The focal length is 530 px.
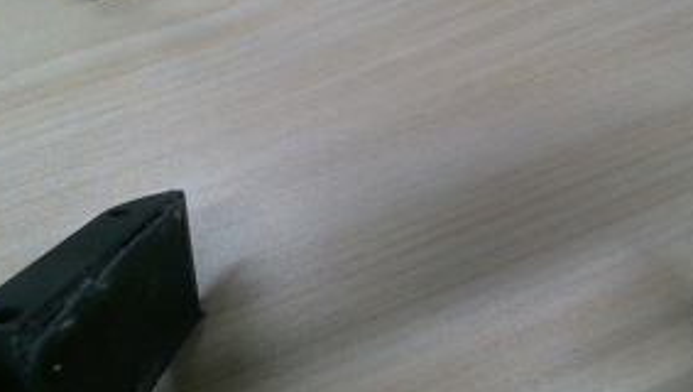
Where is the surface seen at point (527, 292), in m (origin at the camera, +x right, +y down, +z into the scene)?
(0.036, 0.019, 0.102)

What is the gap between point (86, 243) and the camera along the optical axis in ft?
0.250

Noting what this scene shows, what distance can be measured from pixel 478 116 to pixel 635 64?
0.042 metres

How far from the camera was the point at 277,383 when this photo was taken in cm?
10.1

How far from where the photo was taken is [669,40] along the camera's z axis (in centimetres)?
12.3

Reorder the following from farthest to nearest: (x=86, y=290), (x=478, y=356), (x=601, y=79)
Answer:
(x=601, y=79) > (x=478, y=356) > (x=86, y=290)

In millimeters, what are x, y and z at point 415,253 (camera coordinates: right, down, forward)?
(14, 12, 108)

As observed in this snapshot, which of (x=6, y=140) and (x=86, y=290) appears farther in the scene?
(x=6, y=140)

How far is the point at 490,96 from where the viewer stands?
4.76 inches

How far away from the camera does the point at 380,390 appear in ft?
0.322

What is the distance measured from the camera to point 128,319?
3.00 inches

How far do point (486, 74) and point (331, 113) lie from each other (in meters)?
0.038

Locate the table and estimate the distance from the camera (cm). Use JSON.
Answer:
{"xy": [476, 138], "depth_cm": 11.7}

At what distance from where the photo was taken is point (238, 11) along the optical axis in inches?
5.40

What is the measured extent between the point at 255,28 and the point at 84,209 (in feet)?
0.188

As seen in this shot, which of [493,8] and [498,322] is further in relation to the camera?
[493,8]

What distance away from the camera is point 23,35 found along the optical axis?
0.140 metres

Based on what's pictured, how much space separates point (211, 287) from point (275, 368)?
0.021 m
